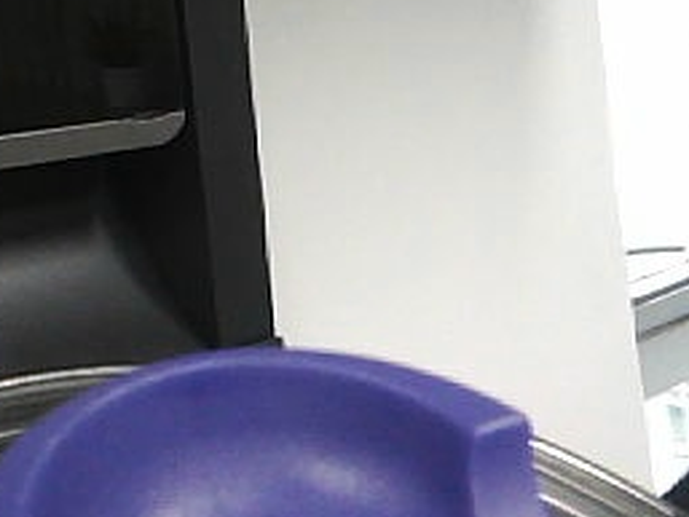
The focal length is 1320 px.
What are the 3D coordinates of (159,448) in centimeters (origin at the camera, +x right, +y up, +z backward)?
(-1.7, -1.7, -12.2)

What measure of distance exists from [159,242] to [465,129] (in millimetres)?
269

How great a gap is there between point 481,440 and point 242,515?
23mm

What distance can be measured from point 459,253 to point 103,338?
286 mm

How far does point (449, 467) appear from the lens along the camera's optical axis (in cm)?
12.4

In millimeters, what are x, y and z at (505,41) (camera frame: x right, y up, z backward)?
(99, 134, -811)

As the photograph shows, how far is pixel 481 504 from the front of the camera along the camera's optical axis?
0.122m

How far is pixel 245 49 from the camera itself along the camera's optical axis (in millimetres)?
565

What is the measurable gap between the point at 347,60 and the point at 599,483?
0.539 meters

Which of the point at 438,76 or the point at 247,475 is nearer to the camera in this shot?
the point at 247,475

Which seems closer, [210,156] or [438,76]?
[210,156]

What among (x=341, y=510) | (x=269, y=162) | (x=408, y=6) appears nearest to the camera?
(x=341, y=510)

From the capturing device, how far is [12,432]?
19.4cm

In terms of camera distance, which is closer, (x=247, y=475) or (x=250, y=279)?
(x=247, y=475)

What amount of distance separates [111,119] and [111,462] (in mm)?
433

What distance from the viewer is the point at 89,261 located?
57.0 centimetres

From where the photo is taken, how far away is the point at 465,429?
0.125m

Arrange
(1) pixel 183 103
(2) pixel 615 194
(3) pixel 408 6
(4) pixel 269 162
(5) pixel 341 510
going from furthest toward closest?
1. (2) pixel 615 194
2. (3) pixel 408 6
3. (4) pixel 269 162
4. (1) pixel 183 103
5. (5) pixel 341 510

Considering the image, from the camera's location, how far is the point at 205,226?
1.838 ft

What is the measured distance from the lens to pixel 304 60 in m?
0.693

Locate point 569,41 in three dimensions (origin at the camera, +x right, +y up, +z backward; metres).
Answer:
(0.147, 0.141, -0.856)

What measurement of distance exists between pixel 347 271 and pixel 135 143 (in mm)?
209

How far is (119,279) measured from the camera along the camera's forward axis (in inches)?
22.67
